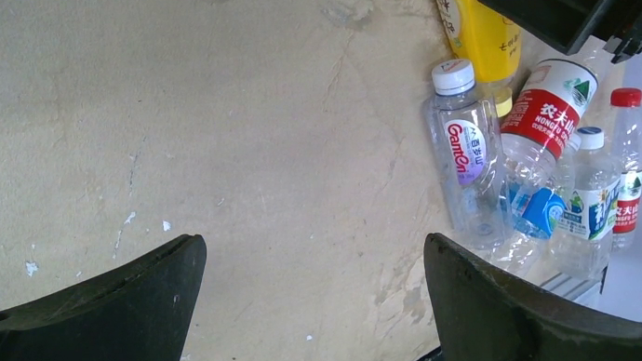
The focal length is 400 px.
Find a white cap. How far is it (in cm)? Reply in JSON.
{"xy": [451, 73], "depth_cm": 30.9}
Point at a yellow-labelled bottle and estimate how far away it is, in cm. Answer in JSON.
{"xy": [482, 33], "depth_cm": 30.5}
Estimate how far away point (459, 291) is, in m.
0.11
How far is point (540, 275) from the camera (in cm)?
56.6
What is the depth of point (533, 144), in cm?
37.6
